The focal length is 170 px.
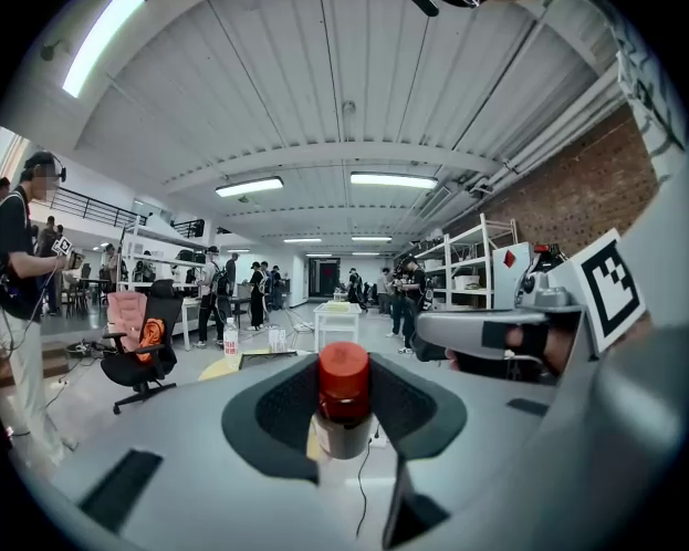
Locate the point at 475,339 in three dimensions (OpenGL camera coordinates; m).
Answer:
(0.094, -0.046, -0.098)

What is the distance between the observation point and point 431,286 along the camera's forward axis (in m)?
2.597

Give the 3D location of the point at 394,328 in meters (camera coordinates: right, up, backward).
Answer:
(1.081, -1.146, -3.461)

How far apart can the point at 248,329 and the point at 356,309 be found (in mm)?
2831

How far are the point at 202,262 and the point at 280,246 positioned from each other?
2535 mm

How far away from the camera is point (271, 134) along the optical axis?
5.222ft

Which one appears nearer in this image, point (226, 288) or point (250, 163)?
point (250, 163)

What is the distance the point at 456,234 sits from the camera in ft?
11.013

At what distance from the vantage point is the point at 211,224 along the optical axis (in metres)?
3.384

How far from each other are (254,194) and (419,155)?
3.070 meters

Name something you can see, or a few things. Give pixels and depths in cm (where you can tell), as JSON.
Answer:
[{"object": "small bottle", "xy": [344, 415]}, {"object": "dark slab", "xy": [252, 357], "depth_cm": 61.7}]

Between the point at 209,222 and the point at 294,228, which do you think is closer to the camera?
the point at 209,222

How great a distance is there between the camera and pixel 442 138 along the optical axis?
158.9 centimetres

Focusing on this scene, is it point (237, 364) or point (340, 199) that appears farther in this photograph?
point (340, 199)

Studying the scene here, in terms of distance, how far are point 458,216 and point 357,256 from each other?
321.7 centimetres

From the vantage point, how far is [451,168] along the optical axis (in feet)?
6.879

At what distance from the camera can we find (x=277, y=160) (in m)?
1.893

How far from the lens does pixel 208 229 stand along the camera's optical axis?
10.934ft
